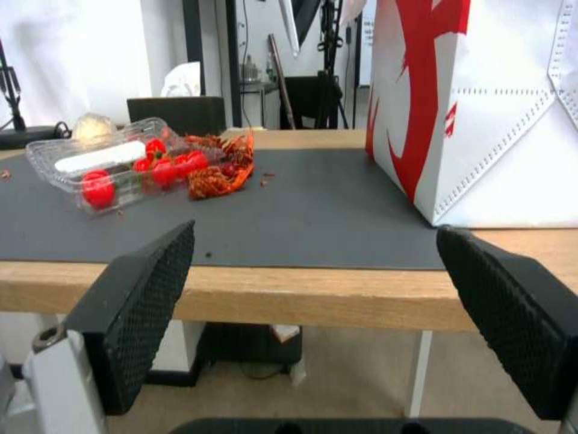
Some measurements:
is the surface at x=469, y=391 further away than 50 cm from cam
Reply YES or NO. YES.
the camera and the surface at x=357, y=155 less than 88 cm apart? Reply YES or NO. YES.
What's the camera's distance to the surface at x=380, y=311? 20.3 cm.
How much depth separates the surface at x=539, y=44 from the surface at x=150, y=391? 88.4 cm.
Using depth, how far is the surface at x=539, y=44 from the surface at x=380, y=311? 21.8 cm.
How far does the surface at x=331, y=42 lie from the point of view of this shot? 187.1 cm.
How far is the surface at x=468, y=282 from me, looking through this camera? 10.1 cm.
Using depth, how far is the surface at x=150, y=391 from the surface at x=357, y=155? 106.6 cm.
